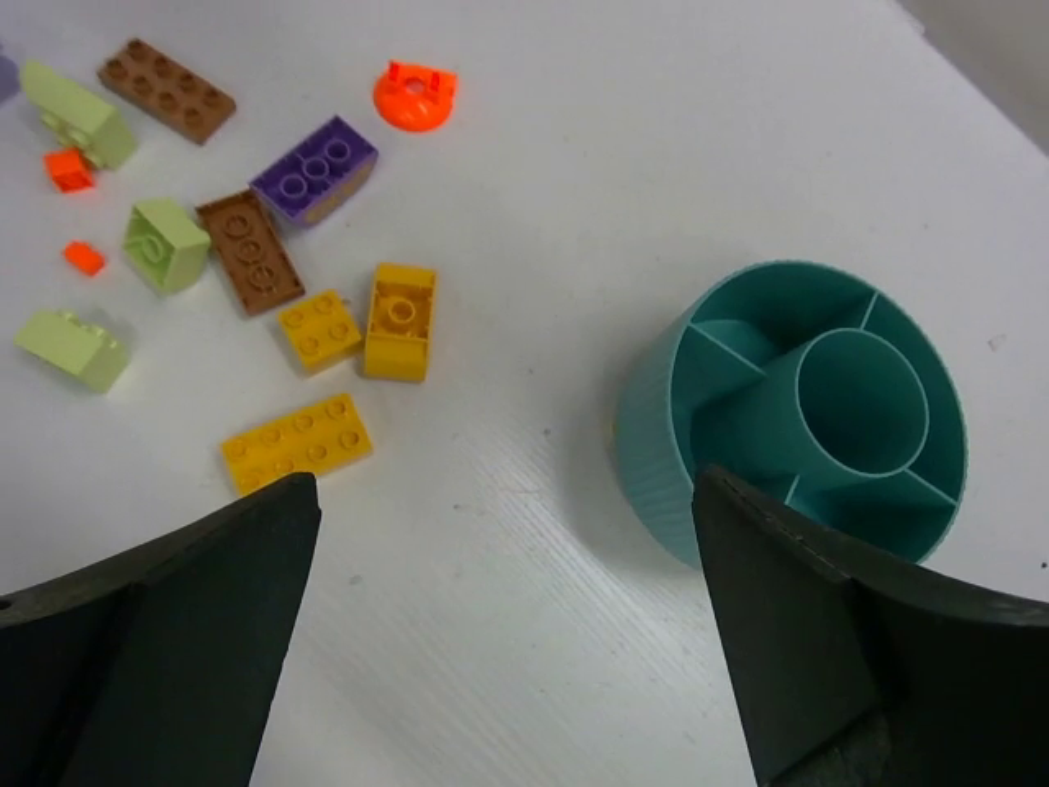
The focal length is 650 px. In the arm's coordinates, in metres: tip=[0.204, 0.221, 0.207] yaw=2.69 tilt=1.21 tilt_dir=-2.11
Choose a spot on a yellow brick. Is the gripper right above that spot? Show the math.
Yellow brick: pixel (318, 438)
Where the gripper would land: (436, 554)
Gap right in the picture: about -0.059 m
Gap up in the picture: about 0.053 m
Picture right, in the arm's axes = (cos(yaw), sin(yaw)) = (cos(2.69), sin(2.69)) = (-0.900, 0.436)
Picture up, in the arm's axes = (-sin(yaw), cos(yaw)) = (-0.436, -0.900)
Move = gap right * picture right + gap up * picture up = -0.059 * (-0.900, 0.436) + 0.053 * (-0.436, -0.900) = (0.030, -0.073) m
New position = tip + move = (0.204, 0.221) + (0.030, -0.073) = (0.234, 0.148) m
Distance to move = sqrt(0.030^2 + (-0.073)^2) = 0.079 m
Lined up (within 0.02 m)? 0.079 >= 0.02, so no
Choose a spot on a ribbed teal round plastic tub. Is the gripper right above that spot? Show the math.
Ribbed teal round plastic tub: pixel (784, 418)
Where the gripper would land: (436, 554)
Gap right in the picture: about 0.130 m
Gap up in the picture: about 0.045 m
Picture right, in the arm's axes = (cos(yaw), sin(yaw)) = (cos(2.69), sin(2.69)) = (-0.900, 0.436)
Picture up, in the arm's axes = (-sin(yaw), cos(yaw)) = (-0.436, -0.900)
Move = gap right * picture right + gap up * picture up = 0.130 * (-0.900, 0.436) + 0.045 * (-0.436, -0.900) = (-0.137, 0.016) m
New position = tip + move = (0.204, 0.221) + (-0.137, 0.016) = (0.067, 0.237) m
Distance to move = sqrt((-0.137)^2 + 0.016^2) = 0.138 m
Lined up (within 0.02 m)? 0.138 >= 0.02, so no
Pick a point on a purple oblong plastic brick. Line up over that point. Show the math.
Purple oblong plastic brick: pixel (325, 168)
Where the gripper would land: (436, 554)
Gap right in the picture: about -0.067 m
Gap up in the picture: about 0.198 m
Picture right, in the arm's axes = (cos(yaw), sin(yaw)) = (cos(2.69), sin(2.69)) = (-0.900, 0.436)
Picture up, in the arm's axes = (-sin(yaw), cos(yaw)) = (-0.436, -0.900)
Move = gap right * picture right + gap up * picture up = -0.067 * (-0.900, 0.436) + 0.198 * (-0.436, -0.900) = (-0.026, -0.207) m
New position = tip + move = (0.204, 0.221) + (-0.026, -0.207) = (0.178, 0.014) m
Distance to move = sqrt((-0.026)^2 + (-0.207)^2) = 0.209 m
Already lined up (within 0.02 m)? 0.209 >= 0.02, so no
